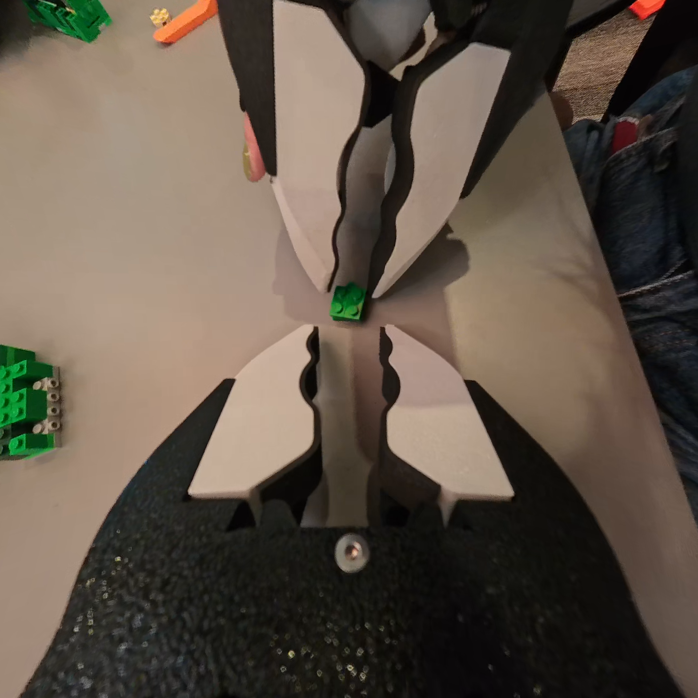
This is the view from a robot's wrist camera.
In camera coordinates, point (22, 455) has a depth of 146 millimeters.
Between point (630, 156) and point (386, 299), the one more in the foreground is point (386, 299).
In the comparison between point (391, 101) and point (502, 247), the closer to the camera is point (391, 101).
